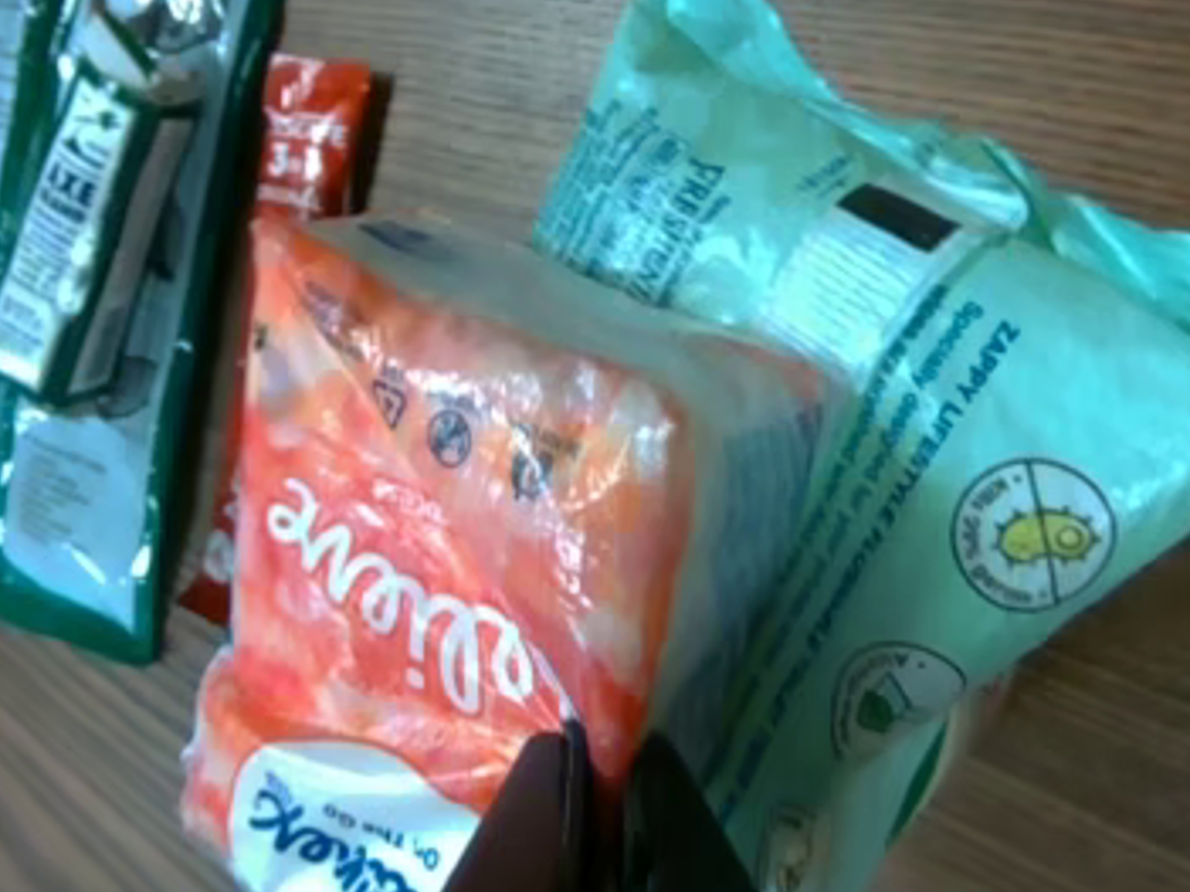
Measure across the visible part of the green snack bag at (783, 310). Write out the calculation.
True span ≈ 6.8 cm
Endpoints: (584, 119), (1088, 603)
Span in pixels = sqrt((1088 - 584)^2 + (603 - 119)^2) = 699 px
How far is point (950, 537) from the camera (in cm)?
9.2
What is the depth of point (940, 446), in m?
0.09
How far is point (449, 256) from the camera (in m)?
0.11
